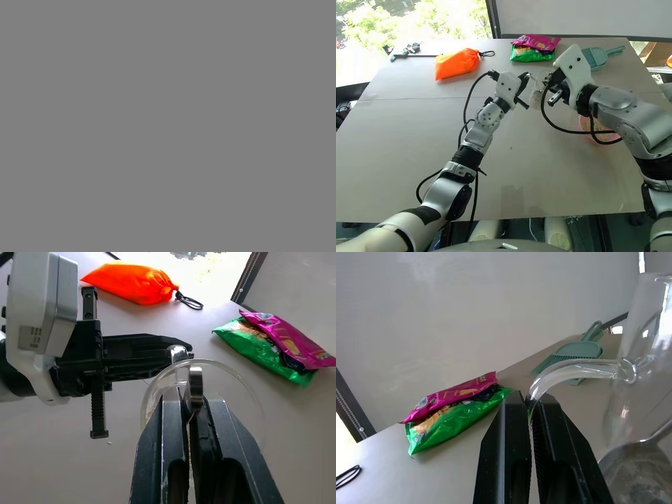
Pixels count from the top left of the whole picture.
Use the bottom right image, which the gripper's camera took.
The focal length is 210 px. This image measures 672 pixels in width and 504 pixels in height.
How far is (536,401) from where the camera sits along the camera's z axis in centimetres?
8.3

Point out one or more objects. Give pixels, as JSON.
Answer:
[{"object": "glass mug", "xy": [645, 373]}]

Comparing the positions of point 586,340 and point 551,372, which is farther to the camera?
point 586,340

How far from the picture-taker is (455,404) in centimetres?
37.2

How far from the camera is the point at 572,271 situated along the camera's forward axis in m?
0.811

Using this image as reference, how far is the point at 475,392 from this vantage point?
0.377 meters

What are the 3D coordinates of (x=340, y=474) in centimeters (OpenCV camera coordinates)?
(-24.9, 14.6, 31.1)

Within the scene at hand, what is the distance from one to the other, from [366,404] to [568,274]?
81.5 centimetres

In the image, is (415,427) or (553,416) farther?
(415,427)

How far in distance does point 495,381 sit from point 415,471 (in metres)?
0.206

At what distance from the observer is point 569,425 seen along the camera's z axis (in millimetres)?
70

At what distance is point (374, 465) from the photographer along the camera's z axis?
0.317m

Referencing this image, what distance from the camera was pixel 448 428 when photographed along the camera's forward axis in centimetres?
32.2

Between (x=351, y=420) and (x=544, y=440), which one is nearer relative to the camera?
(x=544, y=440)

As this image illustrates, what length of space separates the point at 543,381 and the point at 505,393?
0.918ft

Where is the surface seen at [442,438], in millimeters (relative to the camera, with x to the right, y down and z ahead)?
(-95, 91, 316)

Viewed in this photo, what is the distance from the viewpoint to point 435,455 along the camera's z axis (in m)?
0.297

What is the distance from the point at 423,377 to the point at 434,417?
27.6 centimetres
